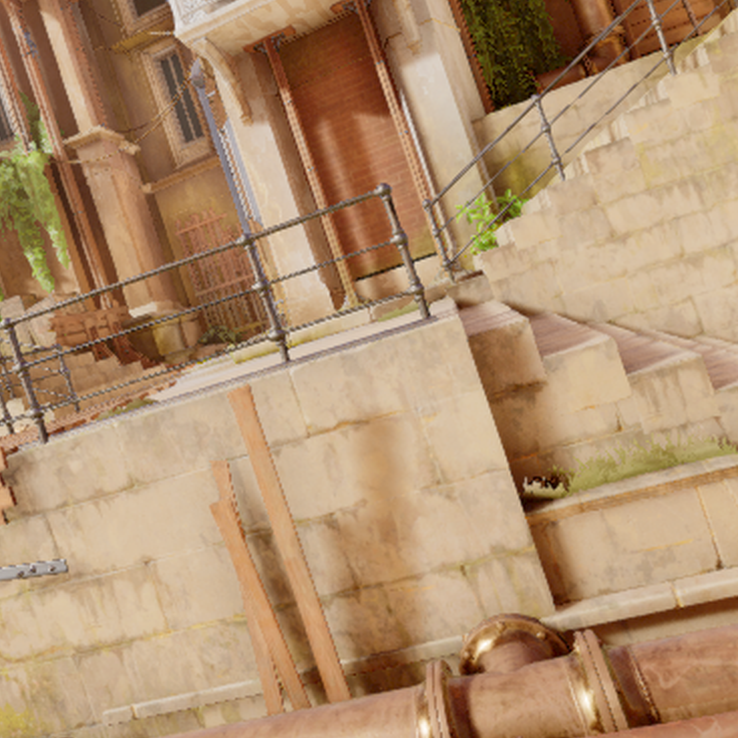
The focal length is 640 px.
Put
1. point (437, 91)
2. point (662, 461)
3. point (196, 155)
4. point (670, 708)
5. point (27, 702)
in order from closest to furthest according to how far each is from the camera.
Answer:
point (670, 708) < point (662, 461) < point (27, 702) < point (437, 91) < point (196, 155)

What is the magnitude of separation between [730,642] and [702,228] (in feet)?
14.8

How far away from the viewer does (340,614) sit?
464 cm

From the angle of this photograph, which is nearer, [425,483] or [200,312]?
[425,483]

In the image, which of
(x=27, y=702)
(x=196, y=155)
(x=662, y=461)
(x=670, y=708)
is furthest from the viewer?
(x=196, y=155)

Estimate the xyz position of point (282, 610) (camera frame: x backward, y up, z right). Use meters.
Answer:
(-4.69, -1.67, -0.63)

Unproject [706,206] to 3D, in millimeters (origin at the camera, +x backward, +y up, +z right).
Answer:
(-6839, 1725, 3487)

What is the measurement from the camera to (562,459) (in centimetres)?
451

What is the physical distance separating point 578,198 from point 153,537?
5375mm

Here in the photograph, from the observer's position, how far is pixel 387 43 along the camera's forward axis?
9.15 meters

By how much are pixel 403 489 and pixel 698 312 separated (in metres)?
4.35

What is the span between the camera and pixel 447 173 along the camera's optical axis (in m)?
9.21

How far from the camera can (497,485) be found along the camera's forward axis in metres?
4.38

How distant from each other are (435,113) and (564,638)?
7133 millimetres

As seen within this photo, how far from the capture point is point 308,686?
15.6 feet

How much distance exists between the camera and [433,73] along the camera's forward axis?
8.99 metres

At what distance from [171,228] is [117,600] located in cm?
1262

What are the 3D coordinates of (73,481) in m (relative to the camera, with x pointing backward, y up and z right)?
(-4.73, -0.82, -2.21)

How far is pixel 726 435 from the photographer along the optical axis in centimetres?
436

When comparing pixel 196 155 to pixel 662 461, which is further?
pixel 196 155

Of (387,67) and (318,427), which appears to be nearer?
(318,427)

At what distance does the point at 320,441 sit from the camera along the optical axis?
4.47 m

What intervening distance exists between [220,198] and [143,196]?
202cm
